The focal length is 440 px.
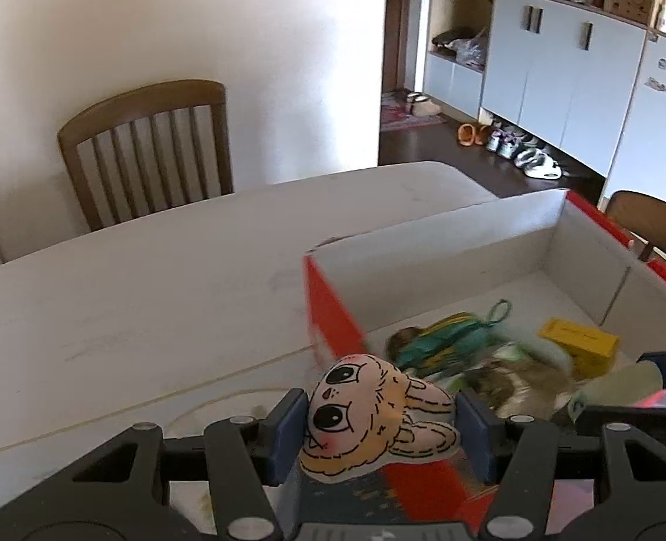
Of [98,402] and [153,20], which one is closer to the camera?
[98,402]

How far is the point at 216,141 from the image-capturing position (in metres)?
1.112

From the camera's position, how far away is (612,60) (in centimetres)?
156.3

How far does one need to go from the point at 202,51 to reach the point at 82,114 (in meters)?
0.352

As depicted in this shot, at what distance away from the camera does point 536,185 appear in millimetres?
2118

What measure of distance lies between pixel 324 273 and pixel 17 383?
338 mm

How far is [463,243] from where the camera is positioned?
385 mm

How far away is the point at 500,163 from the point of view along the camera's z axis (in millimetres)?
2342

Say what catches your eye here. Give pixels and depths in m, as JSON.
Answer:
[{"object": "flat cartoon bunny charm", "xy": [368, 419], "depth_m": 0.136}, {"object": "white table", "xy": [121, 307], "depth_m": 0.436}]

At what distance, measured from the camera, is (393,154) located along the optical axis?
239.5 cm

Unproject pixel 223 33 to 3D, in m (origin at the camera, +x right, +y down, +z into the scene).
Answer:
(-0.303, -0.627, 1.031)

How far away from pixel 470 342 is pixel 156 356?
280 mm

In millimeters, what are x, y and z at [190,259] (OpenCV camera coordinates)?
(-165, -14, 494)

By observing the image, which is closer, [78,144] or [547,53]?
[78,144]

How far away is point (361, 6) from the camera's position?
1.130 meters

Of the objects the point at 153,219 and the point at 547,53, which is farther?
the point at 547,53

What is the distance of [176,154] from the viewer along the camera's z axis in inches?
43.85

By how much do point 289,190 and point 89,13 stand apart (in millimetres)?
799
